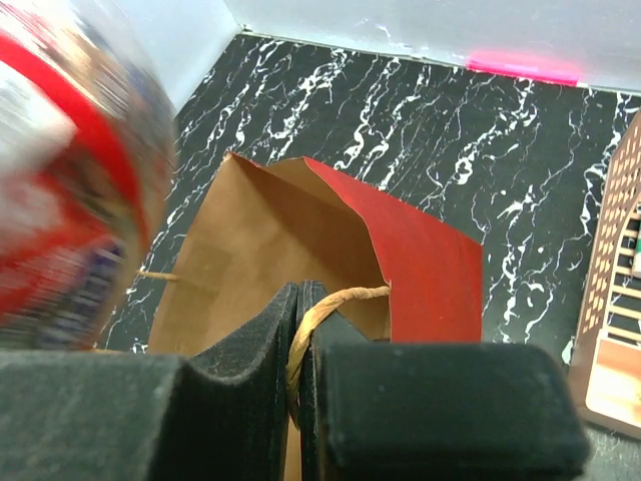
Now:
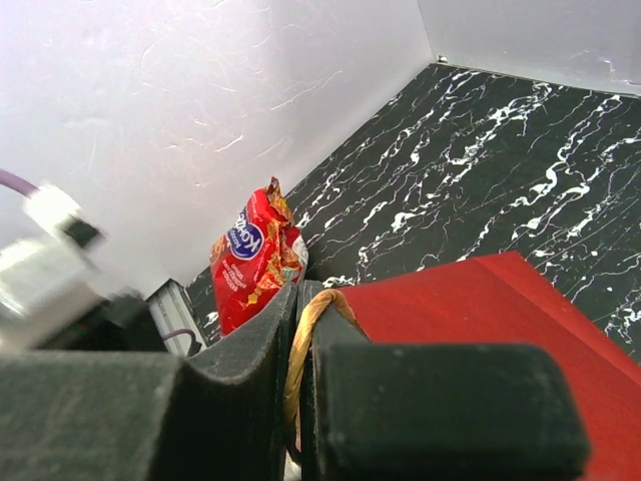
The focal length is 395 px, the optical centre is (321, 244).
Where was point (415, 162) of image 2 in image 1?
[241, 141]
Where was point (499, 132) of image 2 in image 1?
[310, 102]
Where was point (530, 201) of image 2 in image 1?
[346, 164]
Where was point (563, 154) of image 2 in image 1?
[364, 117]
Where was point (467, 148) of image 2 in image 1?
[285, 121]
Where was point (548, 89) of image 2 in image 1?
[344, 55]
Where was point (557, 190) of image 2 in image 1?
[365, 151]
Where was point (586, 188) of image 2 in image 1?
[386, 146]
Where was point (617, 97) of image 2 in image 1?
[396, 60]
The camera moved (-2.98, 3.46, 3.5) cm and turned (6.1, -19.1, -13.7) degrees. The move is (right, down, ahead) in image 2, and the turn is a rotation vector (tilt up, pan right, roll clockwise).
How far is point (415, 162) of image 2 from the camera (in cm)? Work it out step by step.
Match in image 1: (241, 141)
Lens distortion: small
With the camera's turn undone = (241, 141) rotated by (-6.1, 19.1, 13.7) degrees = (394, 185)
Parallax in y = 185 − 162 = 23 px
Pixels from centre = 185 − 244 = -59 px
Depth = (focal length × move down − pixels from centre × move ahead) ÷ parallax = (395 × 3.46 − (-59) × 3.5) ÷ 23 = (1366.7 − (-206.5)) ÷ 23 = 1573.2 ÷ 23 = 68.4 cm
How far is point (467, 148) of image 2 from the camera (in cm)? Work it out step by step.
Match in image 1: (285, 121)
Lens distortion: small
With the camera's turn undone = (285, 121) rotated by (-6.1, 19.1, 13.7) degrees = (443, 173)
Parallax in y = 173 − 148 = 25 px
Pixels from centre = 173 − 244 = -71 px
Depth = (focal length × move down − pixels from centre × move ahead) ÷ parallax = (395 × 3.46 − (-71) × 3.5) ÷ 25 = (1366.7 − (-248.5)) ÷ 25 = 1615.2 ÷ 25 = 64.6 cm
